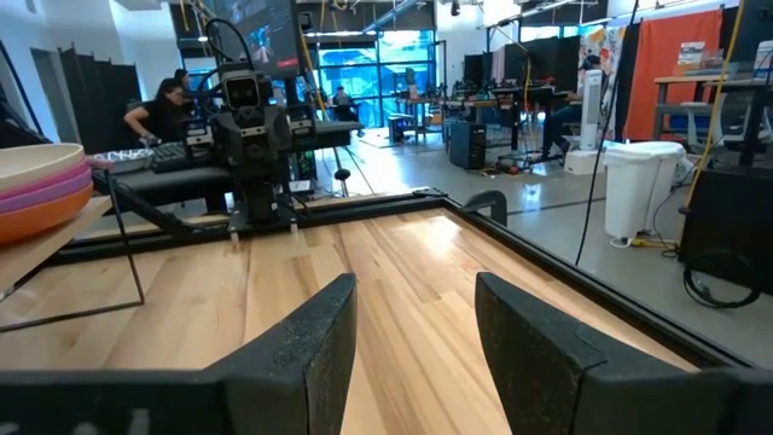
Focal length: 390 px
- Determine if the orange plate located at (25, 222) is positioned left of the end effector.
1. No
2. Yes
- 2
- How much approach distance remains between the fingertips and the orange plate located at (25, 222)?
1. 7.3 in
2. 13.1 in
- 1
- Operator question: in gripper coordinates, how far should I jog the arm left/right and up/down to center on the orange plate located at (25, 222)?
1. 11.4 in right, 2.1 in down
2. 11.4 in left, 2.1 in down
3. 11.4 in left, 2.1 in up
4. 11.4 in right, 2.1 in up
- 2
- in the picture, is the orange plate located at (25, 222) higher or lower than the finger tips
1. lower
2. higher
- 2
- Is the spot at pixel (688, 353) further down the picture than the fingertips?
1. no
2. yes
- 2
